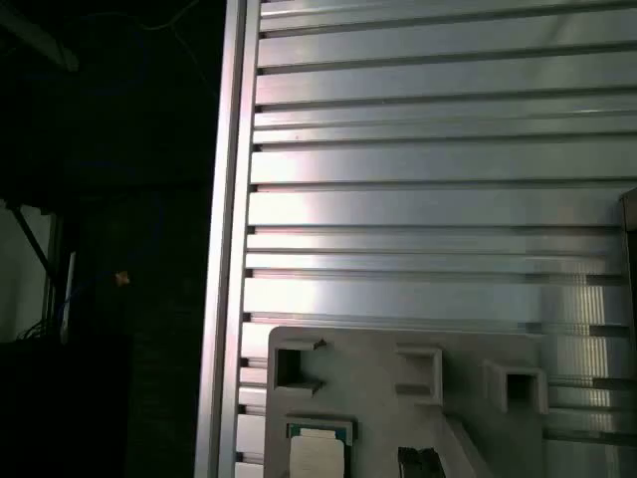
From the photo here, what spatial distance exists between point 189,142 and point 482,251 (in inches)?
42.55

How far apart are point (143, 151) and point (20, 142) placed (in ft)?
1.43

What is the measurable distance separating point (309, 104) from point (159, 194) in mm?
969

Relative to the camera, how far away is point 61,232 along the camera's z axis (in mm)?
1224

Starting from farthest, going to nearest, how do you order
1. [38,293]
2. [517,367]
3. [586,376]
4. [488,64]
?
1. [38,293]
2. [488,64]
3. [586,376]
4. [517,367]

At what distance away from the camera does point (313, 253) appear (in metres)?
0.35

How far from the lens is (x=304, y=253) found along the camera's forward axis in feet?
1.15

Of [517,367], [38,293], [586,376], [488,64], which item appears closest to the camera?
[517,367]

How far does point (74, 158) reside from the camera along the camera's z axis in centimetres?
125.1

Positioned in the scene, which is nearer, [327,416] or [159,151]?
[327,416]

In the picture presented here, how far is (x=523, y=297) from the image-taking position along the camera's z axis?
0.33 meters

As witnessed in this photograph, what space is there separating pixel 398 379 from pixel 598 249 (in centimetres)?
19.7

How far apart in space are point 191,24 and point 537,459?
141.6 cm

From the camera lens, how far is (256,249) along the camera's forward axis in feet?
1.17

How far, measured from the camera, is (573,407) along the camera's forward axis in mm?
313

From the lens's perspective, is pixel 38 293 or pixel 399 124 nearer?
pixel 399 124

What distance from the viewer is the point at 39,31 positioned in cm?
124.5

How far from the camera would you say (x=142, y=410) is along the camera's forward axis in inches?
44.97

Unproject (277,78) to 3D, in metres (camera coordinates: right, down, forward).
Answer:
(-0.039, -0.154, 0.364)

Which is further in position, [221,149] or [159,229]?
[159,229]

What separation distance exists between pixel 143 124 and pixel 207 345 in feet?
3.61

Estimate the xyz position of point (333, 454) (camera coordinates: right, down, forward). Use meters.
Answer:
(0.012, 0.170, 0.315)

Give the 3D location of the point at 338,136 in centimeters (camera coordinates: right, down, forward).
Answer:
(1.8, -9.6, 35.3)
